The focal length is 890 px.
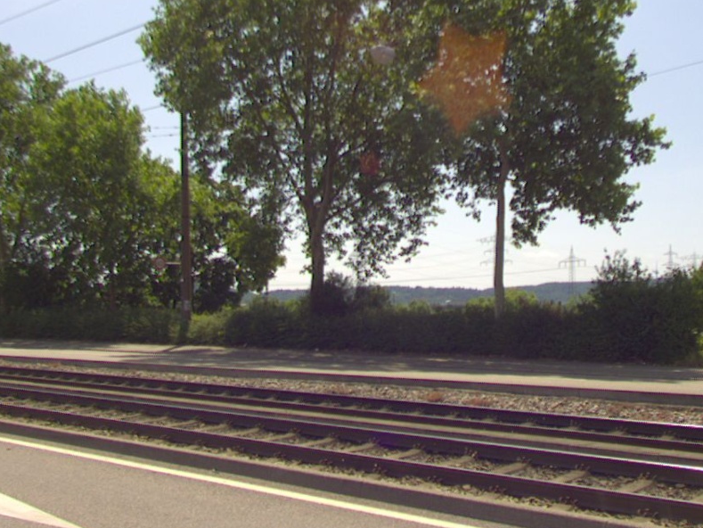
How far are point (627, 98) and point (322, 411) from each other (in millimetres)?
17286

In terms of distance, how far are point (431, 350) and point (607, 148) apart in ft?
29.1

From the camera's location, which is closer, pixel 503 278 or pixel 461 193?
pixel 503 278

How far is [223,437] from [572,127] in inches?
812

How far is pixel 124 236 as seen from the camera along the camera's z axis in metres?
46.3

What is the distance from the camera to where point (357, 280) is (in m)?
39.4

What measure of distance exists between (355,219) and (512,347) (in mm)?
11260

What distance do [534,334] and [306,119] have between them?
570 inches

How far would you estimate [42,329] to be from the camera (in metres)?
46.9

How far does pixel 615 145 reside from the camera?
30055 mm

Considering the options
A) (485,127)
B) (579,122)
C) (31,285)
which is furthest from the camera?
(31,285)

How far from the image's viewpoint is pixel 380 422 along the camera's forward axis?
37.6 ft

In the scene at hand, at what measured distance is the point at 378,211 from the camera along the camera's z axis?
1526 inches

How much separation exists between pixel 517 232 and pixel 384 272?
6.43 metres

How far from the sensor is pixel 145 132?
44.6m

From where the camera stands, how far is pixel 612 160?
27478 millimetres

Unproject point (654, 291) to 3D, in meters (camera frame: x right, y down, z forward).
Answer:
(9.17, 0.80, 26.66)

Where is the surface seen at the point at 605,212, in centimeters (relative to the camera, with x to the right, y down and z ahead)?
(867, -170, 3024)

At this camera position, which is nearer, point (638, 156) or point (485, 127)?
point (485, 127)

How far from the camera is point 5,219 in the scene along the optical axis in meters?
54.5

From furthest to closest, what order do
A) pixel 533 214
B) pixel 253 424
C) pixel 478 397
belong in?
pixel 533 214 > pixel 478 397 > pixel 253 424

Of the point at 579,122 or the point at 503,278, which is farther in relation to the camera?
the point at 503,278

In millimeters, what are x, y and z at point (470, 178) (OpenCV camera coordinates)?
(4164, -2877, 31156)
